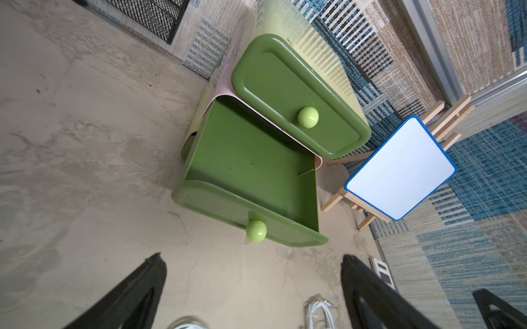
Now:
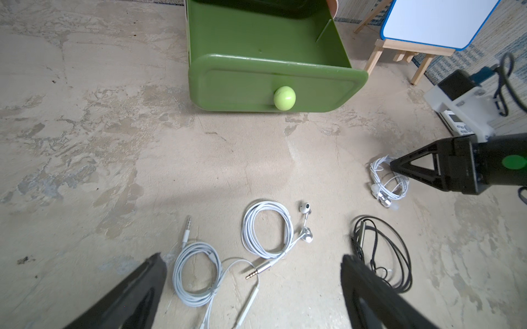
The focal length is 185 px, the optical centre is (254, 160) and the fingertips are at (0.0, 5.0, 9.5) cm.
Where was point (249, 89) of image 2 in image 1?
[229, 210]
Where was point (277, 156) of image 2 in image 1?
[228, 266]
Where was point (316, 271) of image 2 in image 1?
out of view
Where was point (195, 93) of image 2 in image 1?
[176, 195]
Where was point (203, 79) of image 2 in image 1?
[190, 192]
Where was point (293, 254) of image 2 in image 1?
out of view
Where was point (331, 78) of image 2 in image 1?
[300, 231]
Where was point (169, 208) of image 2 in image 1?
[79, 299]
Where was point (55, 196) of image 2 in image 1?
out of view
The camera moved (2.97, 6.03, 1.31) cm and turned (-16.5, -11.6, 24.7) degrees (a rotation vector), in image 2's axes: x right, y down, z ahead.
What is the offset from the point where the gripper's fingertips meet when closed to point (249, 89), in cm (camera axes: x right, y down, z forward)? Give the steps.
Match in image 1: (229, 210)
Lens distortion: small, but non-square pixels can throw off triangulation
Estimated depth ≈ 18.9 cm
Right of the camera ≈ -0.5 cm
Down from the camera ≈ -6.8 cm
Offset = (right, down, depth) − fingertips = (-0.5, -6.8, 18.9) − (0.0, 5.0, 9.5) = (-0.5, -11.8, 9.4) cm
Between the fingers? no
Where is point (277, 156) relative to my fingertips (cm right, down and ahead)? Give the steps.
Match in image 1: (228, 266)
Lens distortion: small, but non-square pixels can throw off triangulation
Estimated depth ≈ 28.3 cm
Right of the camera = (x − centre x) × depth / focal length = (277 − 254) × 28.3 / 185 = 3.5 cm
Down from the camera = (y − centre y) × depth / focal length = (156 − 160) × 28.3 / 185 = -0.6 cm
Offset = (right, down, depth) − fingertips = (3.5, -0.6, 28.3) − (0.0, 5.0, 9.5) = (3.5, -5.6, 18.8) cm
Between the fingers? no
